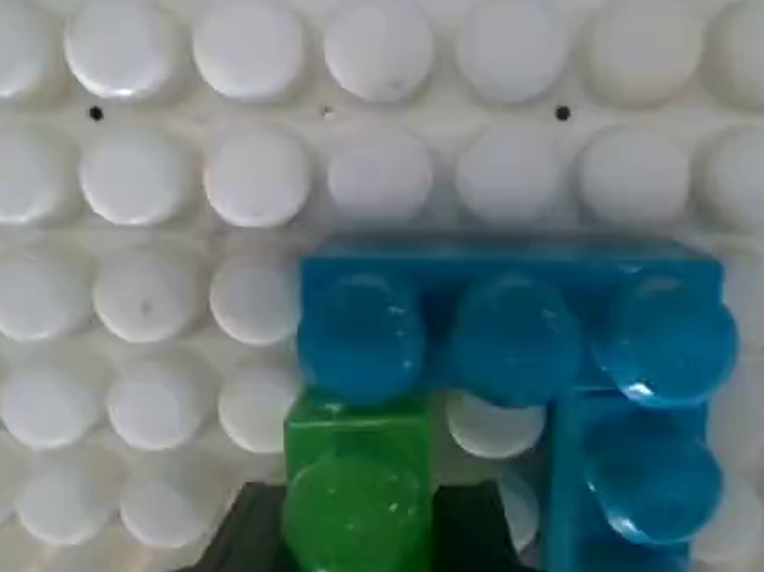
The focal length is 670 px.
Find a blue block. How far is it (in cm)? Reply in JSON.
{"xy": [514, 322], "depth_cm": 13.9}
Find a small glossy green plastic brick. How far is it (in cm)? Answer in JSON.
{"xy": [356, 527], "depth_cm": 11.5}
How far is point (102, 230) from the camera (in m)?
0.18
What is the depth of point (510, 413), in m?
0.18
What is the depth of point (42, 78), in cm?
16.5
